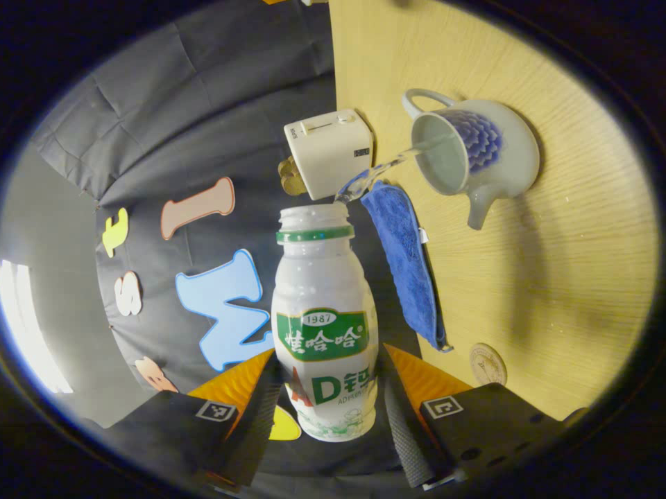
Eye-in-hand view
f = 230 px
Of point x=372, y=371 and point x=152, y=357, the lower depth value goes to point x=372, y=371.
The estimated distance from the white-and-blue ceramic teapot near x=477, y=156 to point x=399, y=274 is 42.8 cm.
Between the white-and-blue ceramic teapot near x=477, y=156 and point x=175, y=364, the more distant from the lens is point x=175, y=364.
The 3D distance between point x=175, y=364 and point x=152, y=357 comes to 16.2 cm.
